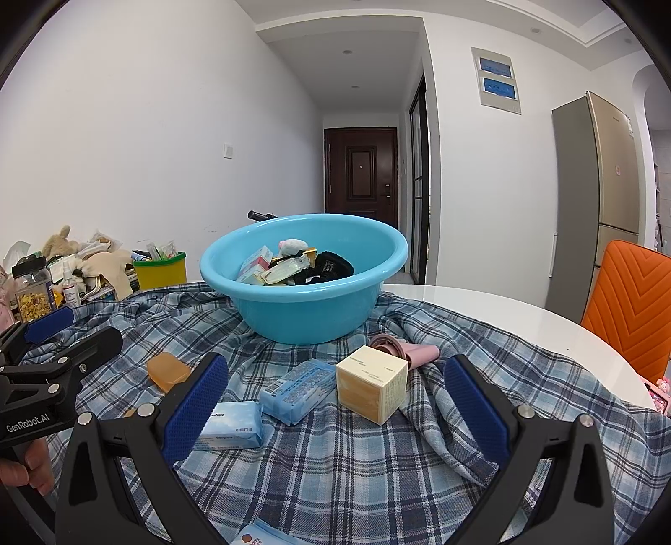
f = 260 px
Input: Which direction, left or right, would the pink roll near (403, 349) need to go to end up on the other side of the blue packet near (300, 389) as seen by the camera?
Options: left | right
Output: left
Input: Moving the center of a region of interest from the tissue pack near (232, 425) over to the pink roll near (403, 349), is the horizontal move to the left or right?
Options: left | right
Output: right
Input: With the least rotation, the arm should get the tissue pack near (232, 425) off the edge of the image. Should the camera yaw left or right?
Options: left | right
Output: right
